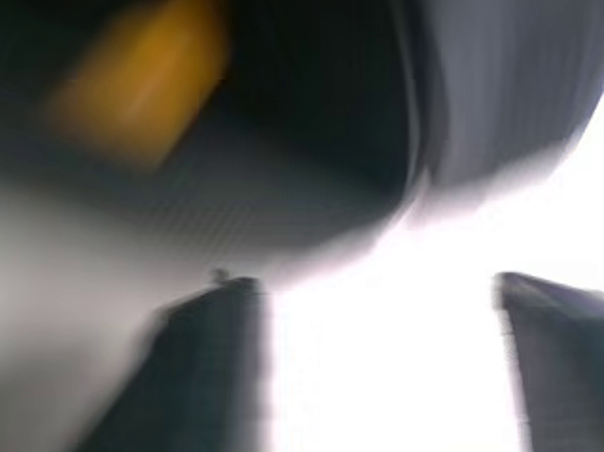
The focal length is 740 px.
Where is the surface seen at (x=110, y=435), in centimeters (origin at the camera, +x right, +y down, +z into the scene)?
(-1.6, 1.8, 6.2)

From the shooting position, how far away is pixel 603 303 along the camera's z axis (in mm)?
75

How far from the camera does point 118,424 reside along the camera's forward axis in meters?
0.063

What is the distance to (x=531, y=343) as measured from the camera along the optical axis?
0.268 feet

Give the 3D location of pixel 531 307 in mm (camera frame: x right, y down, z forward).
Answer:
(26, 9, 83)

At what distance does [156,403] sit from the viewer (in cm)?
6.4

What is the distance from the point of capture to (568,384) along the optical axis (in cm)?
7.1

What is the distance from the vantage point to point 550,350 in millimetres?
76

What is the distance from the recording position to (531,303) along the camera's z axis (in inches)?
3.29

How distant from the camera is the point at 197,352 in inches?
2.75

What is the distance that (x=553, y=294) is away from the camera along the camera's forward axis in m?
0.082

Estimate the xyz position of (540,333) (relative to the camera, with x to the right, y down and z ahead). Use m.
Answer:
(0.026, 0.012, 0.079)
